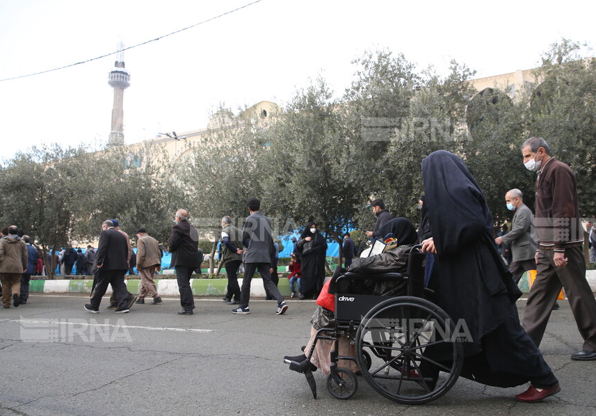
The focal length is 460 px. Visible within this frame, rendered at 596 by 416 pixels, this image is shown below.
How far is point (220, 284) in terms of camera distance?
12495 mm

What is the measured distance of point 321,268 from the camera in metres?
11.0

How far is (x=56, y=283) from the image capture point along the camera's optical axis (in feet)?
52.8

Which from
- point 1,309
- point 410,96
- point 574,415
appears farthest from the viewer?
point 410,96

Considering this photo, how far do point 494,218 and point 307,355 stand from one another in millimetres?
12002

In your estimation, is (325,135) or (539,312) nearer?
(539,312)

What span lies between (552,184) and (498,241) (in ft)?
8.07

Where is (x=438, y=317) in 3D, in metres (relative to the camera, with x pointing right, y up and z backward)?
(0.95, -0.74, -3.10)

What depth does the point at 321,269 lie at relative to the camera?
11.0m

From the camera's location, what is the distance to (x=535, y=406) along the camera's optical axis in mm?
3130

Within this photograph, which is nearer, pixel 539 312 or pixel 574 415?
pixel 574 415

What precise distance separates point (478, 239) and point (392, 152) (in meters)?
8.14

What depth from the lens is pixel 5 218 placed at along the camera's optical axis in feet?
59.3

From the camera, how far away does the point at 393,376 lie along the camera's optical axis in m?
3.47

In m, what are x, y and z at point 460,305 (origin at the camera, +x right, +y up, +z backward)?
(1.13, -0.68, -3.19)

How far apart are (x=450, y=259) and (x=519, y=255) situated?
4.14m

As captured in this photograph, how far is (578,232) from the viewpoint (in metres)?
4.32

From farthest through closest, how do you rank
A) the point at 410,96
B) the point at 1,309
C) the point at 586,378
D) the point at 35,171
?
the point at 35,171 → the point at 410,96 → the point at 1,309 → the point at 586,378

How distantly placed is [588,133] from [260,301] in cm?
921

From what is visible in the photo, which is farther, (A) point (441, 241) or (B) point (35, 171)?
(B) point (35, 171)

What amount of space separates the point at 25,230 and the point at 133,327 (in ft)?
46.2

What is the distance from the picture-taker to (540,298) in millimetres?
4309

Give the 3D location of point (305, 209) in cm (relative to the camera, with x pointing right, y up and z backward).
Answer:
(22, -3, -1307)
